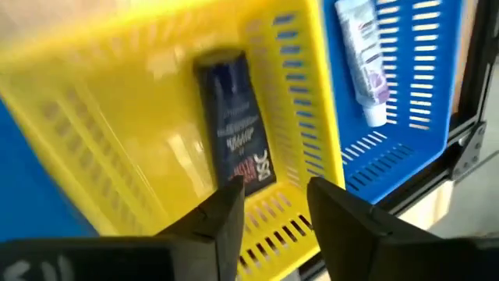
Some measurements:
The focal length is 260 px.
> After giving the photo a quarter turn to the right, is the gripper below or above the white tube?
above
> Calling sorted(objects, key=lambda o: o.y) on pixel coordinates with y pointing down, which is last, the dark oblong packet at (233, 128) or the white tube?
the dark oblong packet
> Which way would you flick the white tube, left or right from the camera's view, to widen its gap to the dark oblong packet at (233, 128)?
right
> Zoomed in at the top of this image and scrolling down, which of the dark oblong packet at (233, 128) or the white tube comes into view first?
the white tube
